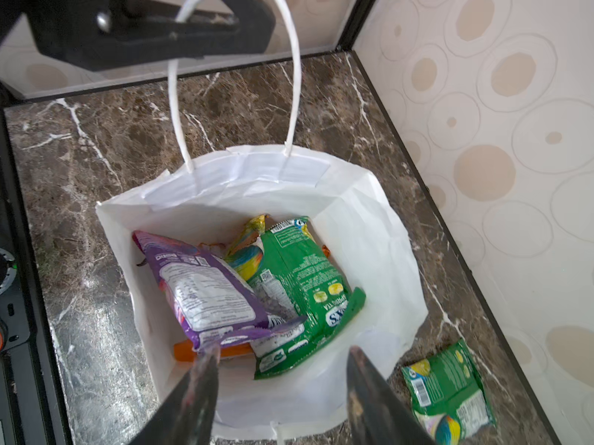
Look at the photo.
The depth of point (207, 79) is 19.6in.
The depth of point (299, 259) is 11.2in.
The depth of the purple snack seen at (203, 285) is 7.3in.
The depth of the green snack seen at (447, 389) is 17.1in.
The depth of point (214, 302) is 7.0in.
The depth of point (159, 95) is 18.1in.
